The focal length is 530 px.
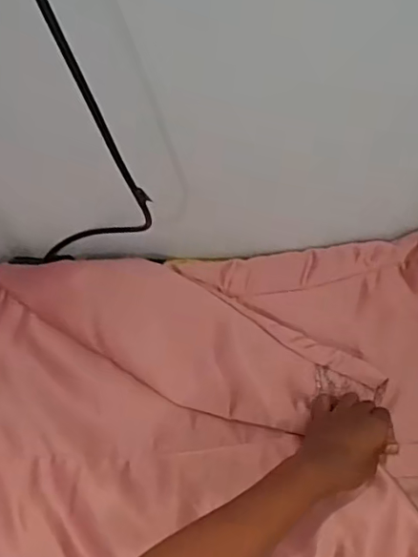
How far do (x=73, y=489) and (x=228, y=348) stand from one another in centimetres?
24.3

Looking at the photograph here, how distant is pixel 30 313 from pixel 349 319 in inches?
15.96

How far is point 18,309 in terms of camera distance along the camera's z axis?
70.9 centimetres

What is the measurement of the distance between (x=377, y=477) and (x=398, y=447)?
0.143 feet

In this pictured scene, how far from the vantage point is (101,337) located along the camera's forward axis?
0.657 m

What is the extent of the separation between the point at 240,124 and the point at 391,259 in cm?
28.0

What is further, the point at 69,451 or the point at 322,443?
the point at 69,451

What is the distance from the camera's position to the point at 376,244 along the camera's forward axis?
677mm

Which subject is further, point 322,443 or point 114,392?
point 114,392

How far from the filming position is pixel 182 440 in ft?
2.037

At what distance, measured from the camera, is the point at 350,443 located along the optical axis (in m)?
0.524

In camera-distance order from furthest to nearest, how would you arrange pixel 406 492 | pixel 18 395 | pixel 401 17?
pixel 18 395 > pixel 406 492 > pixel 401 17

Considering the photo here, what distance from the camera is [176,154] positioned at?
1.740 ft

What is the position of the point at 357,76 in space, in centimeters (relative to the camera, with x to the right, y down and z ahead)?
(13.8, -18.1, 52.3)

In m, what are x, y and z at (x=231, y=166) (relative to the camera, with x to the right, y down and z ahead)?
(0.023, -0.103, 0.545)

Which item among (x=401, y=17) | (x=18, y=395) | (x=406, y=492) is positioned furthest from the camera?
(x=18, y=395)

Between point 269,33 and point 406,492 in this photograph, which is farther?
point 406,492

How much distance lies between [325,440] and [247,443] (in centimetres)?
12.5

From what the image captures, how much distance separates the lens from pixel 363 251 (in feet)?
2.236

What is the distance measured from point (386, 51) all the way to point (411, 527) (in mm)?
487

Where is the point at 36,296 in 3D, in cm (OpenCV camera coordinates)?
(-20.9, 2.7, 68.8)

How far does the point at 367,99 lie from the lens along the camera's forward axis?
523mm

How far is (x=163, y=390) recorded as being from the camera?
0.640 m
